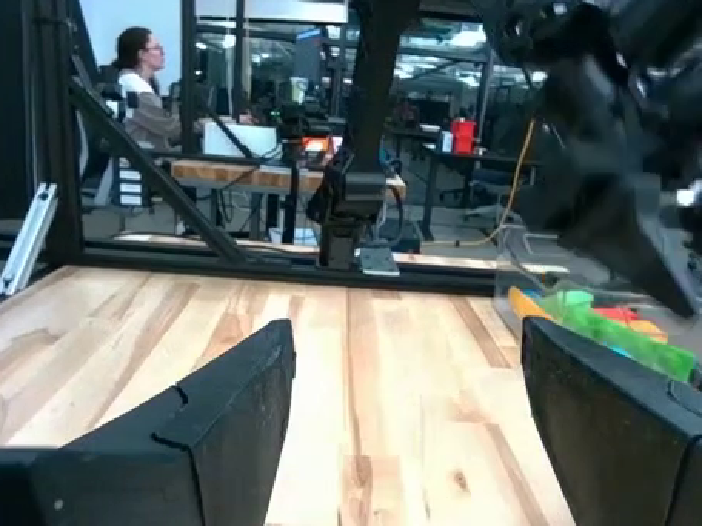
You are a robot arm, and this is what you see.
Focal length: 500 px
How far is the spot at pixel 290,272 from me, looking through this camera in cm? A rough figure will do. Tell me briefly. 68 cm.
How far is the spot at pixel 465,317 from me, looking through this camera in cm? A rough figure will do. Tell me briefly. 61 cm.
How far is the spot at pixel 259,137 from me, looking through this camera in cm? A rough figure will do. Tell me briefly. 187 cm.
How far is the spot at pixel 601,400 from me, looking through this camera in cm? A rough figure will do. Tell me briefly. 8 cm.
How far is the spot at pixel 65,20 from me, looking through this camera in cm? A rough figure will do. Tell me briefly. 59 cm.
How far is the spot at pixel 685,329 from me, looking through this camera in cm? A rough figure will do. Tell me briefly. 44 cm.
